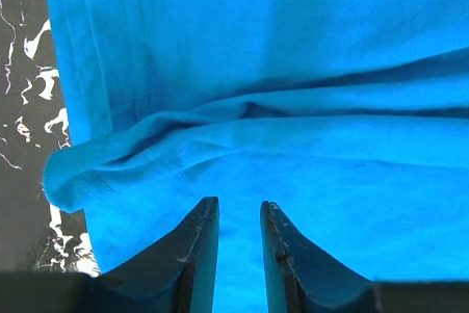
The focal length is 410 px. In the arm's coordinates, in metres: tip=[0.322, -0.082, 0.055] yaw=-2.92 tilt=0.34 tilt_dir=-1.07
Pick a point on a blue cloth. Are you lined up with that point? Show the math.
Blue cloth: pixel (360, 67)
Where the gripper would land: (249, 156)
Gap right in the image ≈ 0.041 m
Gap up in the image ≈ 0.046 m
Image right, in the arm's axes = (cos(yaw), sin(yaw)) = (cos(-2.92), sin(-2.92)) = (-0.976, -0.220)
Image up, in the arm's axes = (-sin(yaw), cos(yaw)) = (0.220, -0.976)
Move = gap right × image right + gap up × image up = 0.041 × (-0.976, -0.220) + 0.046 × (0.220, -0.976) = (-0.030, -0.054) m
Target = tip + move = (0.322, -0.082) + (-0.030, -0.054) = (0.292, -0.136) m
Length of the move = √((-0.030)² + (-0.054)²) = 0.062 m
Lined up (within 0.02 m)? 0.062 ≥ 0.02, so no
